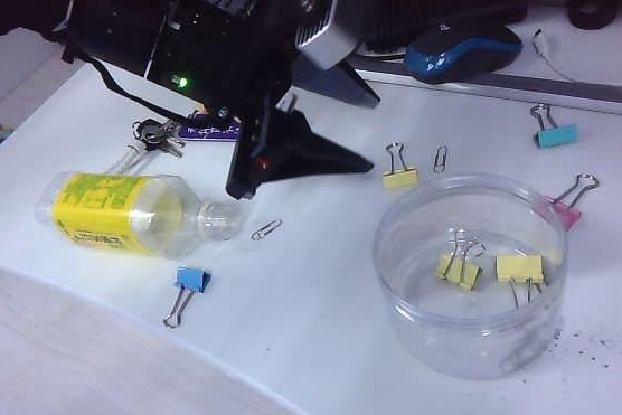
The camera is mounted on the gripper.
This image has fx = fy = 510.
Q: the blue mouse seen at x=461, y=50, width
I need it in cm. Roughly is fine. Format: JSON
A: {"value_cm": 4}
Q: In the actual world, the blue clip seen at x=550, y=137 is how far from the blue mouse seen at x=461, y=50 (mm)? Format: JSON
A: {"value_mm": 104}
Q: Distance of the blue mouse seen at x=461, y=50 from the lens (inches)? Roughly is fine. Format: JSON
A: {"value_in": 16}
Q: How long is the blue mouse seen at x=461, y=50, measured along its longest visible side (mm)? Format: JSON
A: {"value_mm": 95}
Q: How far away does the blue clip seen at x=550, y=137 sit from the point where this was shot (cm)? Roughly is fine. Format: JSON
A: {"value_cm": 36}
